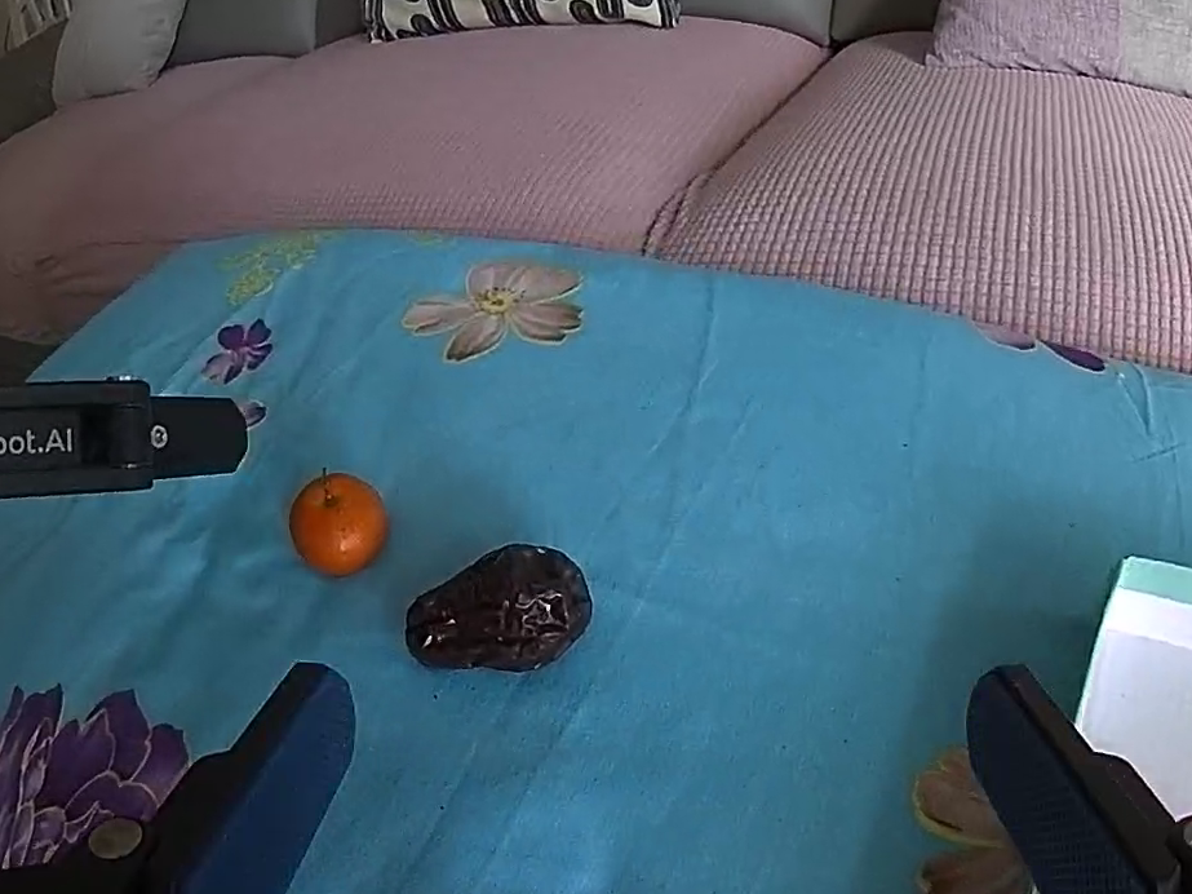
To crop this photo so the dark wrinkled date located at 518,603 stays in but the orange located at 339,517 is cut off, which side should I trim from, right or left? left
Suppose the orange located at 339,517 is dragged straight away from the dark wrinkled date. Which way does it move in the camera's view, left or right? left
